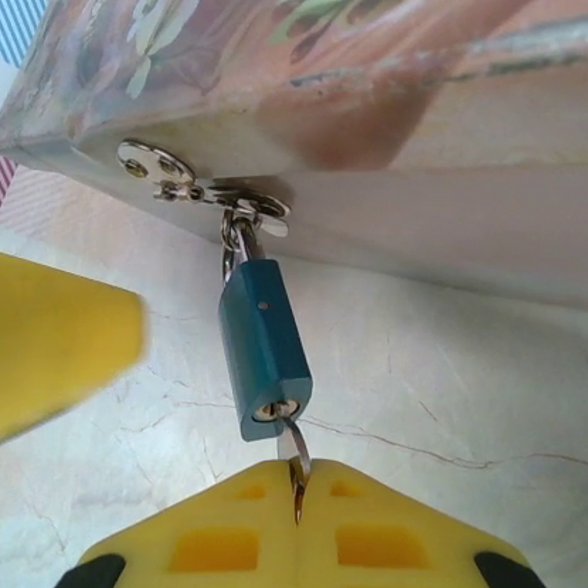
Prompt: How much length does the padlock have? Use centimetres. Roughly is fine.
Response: ~4 cm

